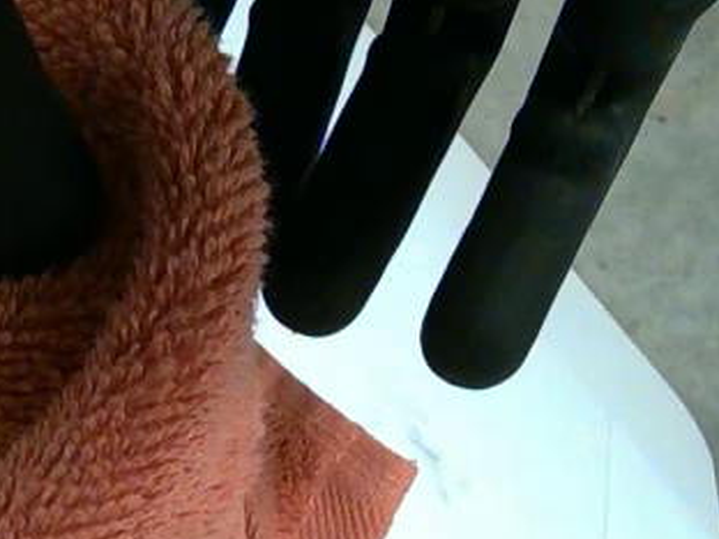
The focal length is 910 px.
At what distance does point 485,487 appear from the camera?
386 millimetres

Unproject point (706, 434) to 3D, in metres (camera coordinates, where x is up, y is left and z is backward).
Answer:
(-0.130, -0.265, -0.749)

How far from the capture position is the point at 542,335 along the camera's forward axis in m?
0.58

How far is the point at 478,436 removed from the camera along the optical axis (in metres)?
0.41

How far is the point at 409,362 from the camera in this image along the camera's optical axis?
15.74 inches

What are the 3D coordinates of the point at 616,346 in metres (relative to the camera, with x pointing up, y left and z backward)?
(-0.057, -0.182, -0.692)

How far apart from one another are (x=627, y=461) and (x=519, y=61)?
295 millimetres

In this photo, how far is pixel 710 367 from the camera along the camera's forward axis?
0.73 meters

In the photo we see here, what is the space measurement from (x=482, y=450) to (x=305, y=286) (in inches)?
10.96

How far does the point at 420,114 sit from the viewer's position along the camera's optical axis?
14.2 cm

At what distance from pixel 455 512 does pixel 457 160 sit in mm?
363

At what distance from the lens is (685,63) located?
66.6 cm

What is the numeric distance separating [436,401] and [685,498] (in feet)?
0.93

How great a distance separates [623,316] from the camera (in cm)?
73.6

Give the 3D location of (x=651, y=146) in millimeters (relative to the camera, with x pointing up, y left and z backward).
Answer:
(84, -200, -689)

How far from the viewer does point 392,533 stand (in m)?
0.31
